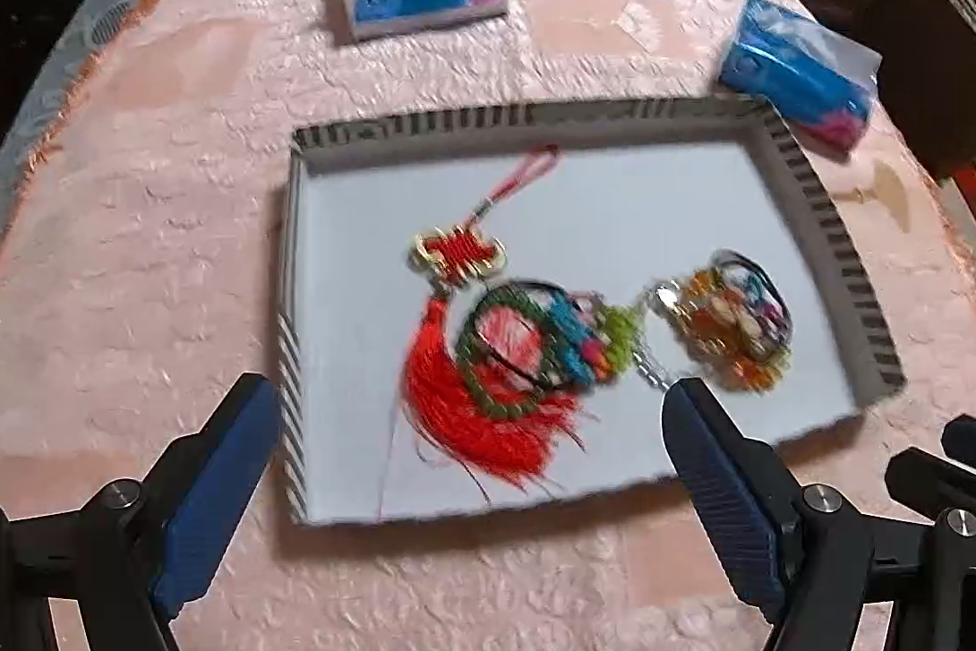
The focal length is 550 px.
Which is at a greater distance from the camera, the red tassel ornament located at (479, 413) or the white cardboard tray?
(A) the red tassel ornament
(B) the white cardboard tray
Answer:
B
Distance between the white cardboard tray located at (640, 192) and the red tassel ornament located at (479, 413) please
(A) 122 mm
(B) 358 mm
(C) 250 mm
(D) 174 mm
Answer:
D
